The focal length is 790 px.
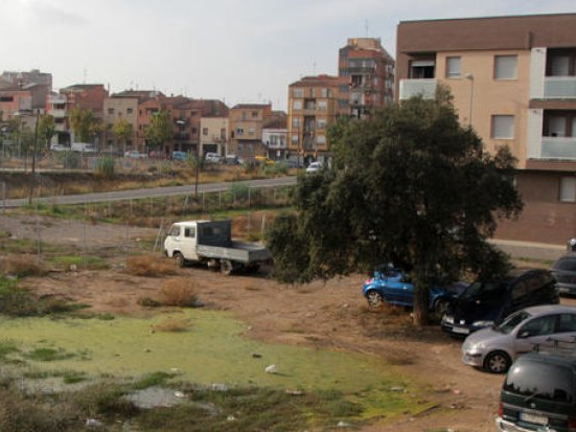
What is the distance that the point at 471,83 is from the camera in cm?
3999

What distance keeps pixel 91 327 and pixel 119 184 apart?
4877cm

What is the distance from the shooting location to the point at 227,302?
2711cm

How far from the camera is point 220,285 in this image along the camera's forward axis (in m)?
30.7

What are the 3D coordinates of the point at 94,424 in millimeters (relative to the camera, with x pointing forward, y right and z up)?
(13067, -3126, -3366)

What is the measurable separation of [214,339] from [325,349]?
3018 millimetres

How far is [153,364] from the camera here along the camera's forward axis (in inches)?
719

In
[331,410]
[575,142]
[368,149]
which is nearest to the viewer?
[331,410]

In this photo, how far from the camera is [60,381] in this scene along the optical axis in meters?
16.3

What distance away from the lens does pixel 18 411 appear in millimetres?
11761

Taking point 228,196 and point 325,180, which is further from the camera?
point 228,196

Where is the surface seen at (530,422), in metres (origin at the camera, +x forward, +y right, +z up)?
(11.95, 3.68, -3.11)

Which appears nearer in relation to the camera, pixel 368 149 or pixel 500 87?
pixel 368 149

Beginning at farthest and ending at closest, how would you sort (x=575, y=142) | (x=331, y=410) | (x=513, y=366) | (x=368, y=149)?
(x=575, y=142) > (x=368, y=149) > (x=331, y=410) > (x=513, y=366)

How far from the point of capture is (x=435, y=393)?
1668 centimetres

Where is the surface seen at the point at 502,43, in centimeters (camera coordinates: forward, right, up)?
(3931, 1085, 873)

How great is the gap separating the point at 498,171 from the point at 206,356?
1076 cm

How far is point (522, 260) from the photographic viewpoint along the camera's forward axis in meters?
33.4

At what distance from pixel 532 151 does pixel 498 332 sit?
73.2 ft

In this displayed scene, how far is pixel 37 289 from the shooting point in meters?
28.0

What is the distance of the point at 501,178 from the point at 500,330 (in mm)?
6359

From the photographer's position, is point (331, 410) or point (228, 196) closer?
point (331, 410)

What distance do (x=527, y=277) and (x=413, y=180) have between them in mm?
4459
